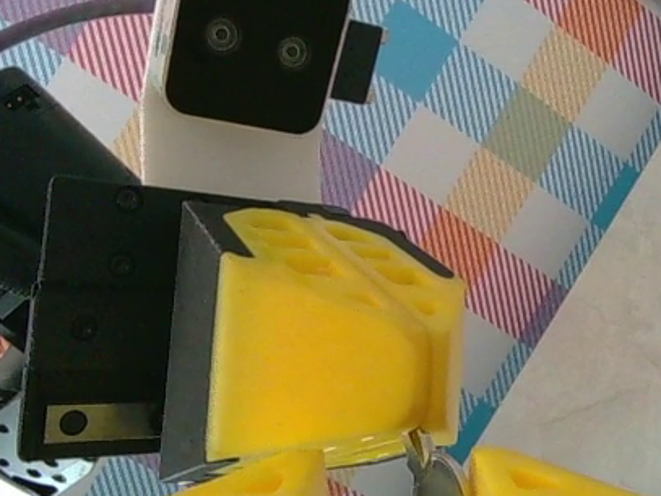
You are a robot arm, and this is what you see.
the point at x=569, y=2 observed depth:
29.5 inches.
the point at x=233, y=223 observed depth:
5.1 inches.
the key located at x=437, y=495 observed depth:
3.7 inches.
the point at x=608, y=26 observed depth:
29.8 inches.
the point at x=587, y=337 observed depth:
24.5 inches.
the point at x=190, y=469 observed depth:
4.6 inches.
